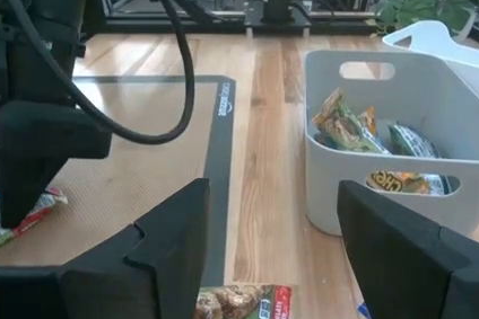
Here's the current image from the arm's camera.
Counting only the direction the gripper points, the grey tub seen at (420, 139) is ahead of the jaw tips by 228 mm.
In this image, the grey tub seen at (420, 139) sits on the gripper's right.
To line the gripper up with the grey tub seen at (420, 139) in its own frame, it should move 161 mm to the right and 76 mm down.
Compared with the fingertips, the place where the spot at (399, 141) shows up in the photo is higher.
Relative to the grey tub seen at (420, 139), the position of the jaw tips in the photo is lower.
